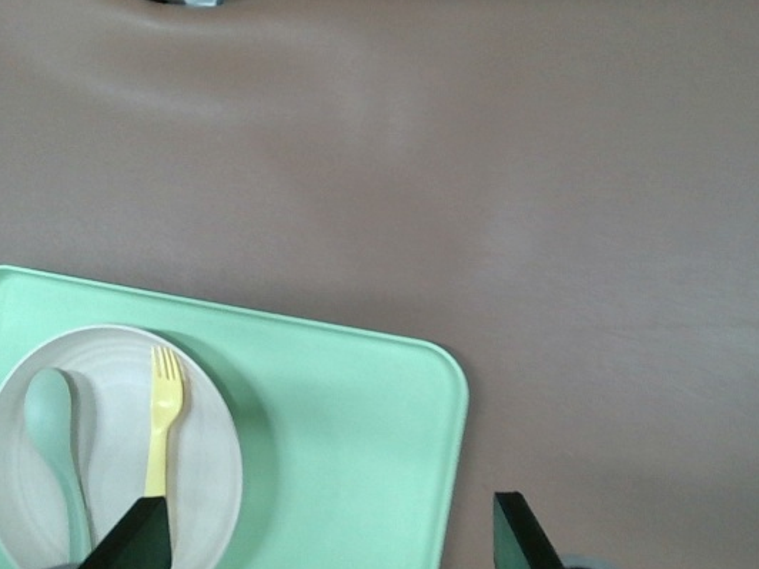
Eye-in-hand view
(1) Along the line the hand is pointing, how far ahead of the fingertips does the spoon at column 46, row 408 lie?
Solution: About 0.213 m
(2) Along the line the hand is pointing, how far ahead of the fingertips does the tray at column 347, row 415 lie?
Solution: About 0.199 m
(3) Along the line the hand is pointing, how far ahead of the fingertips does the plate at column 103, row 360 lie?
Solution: About 0.233 m
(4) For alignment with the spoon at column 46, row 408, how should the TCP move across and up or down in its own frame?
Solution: 0.210 m to the left and 0.037 m down
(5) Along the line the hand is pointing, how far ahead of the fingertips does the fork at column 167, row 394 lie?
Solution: About 0.214 m
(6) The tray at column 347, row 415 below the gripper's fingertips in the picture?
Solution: No
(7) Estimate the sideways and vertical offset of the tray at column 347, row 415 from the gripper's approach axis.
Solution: 0.001 m to the left and 0.037 m down
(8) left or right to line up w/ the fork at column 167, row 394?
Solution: Left
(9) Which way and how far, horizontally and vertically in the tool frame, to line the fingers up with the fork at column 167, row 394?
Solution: 0.125 m to the left and 0.027 m down
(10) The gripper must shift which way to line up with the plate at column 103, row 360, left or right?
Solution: Left
